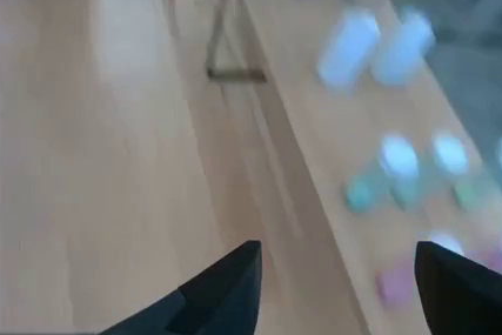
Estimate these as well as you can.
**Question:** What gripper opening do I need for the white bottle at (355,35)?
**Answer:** 3.5 cm

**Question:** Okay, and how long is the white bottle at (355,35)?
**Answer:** 6.9 cm

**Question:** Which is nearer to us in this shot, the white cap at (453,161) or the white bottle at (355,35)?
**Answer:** the white cap

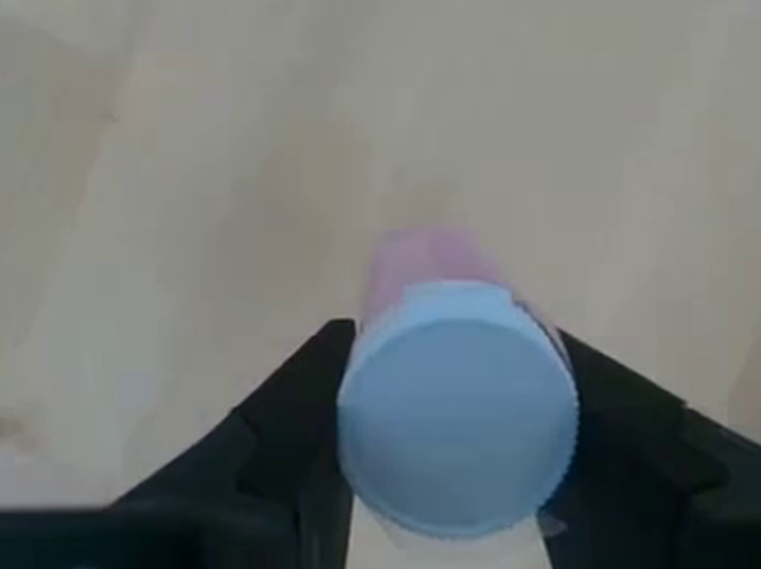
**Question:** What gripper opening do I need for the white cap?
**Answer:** 2.6 cm

